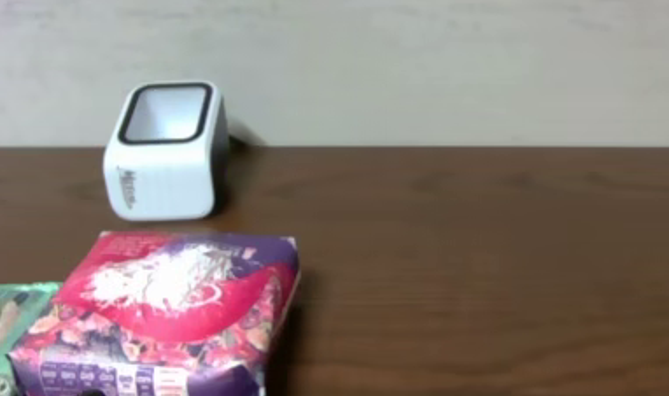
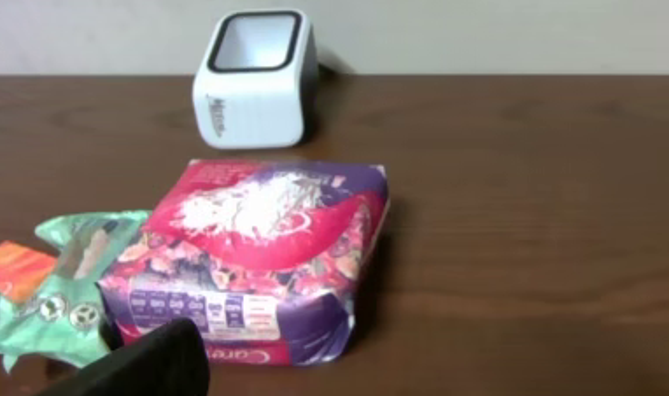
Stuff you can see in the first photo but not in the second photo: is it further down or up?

up

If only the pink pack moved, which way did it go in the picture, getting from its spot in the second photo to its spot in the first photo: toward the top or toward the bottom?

toward the bottom

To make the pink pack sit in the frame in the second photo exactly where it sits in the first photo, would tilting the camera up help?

yes

